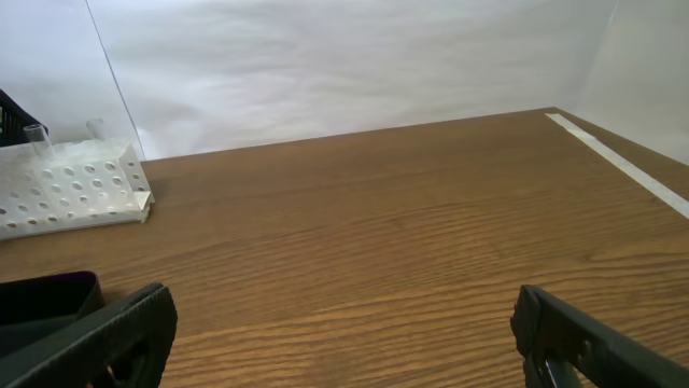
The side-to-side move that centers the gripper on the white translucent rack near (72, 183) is thirty-four centimetres left.
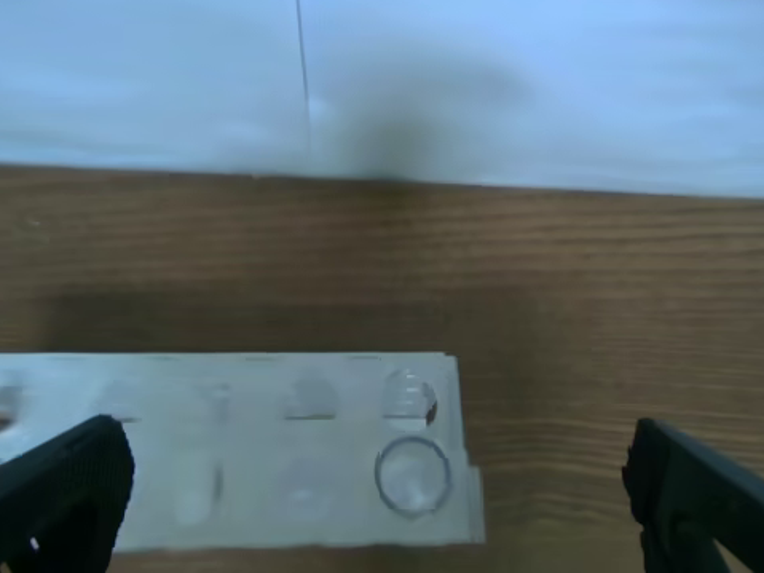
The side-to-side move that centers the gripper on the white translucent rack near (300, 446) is three centimetres left.
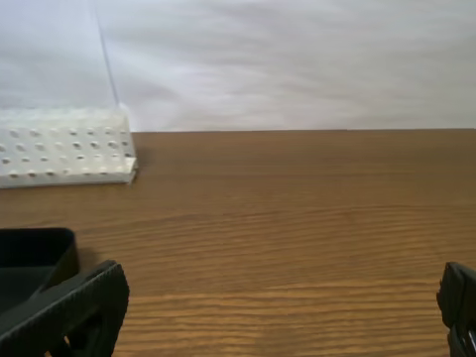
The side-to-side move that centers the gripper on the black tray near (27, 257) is twenty-six centimetres left.
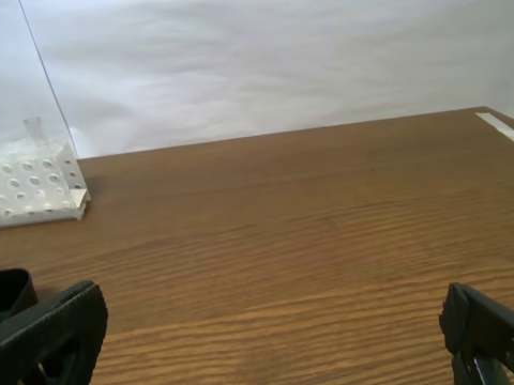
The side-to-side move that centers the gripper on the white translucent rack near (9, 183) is thirty-three centimetres left.
